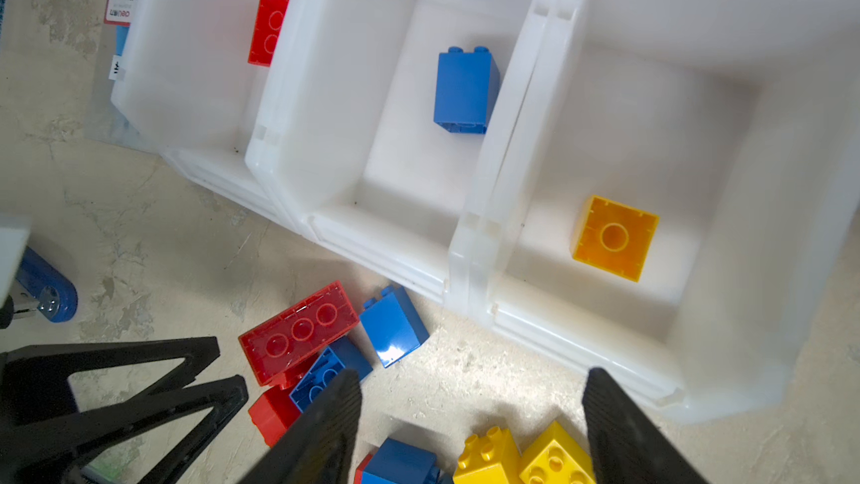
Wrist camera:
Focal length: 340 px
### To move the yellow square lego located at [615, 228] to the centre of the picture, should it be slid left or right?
Left.

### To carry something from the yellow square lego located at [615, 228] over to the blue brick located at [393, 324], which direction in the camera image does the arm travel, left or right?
Left.

